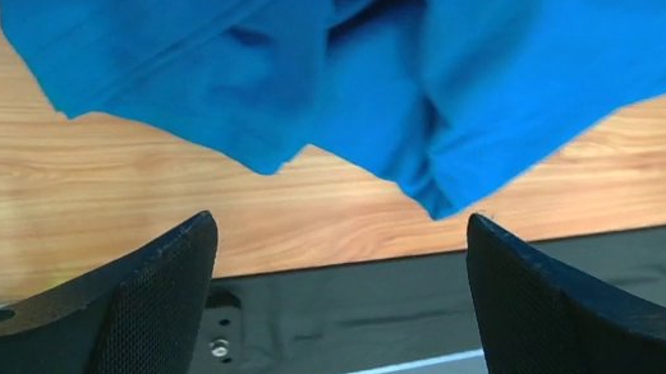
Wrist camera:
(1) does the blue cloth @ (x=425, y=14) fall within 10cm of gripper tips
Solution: Yes
